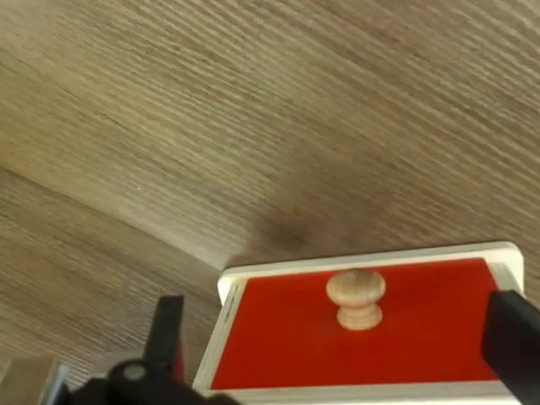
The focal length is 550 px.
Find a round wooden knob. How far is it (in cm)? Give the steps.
Pixel: (355, 285)
Edge pixels: (355, 269), (355, 330)
Size in pixels = 330 - 269 = 61 px
Actual size: about 2.5 cm
Depth = focal length * actual size / size in pixels = 550 * 2.5 / 61 = 22.5 cm
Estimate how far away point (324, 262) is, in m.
0.282
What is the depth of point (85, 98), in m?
0.278
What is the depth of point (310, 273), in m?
0.277
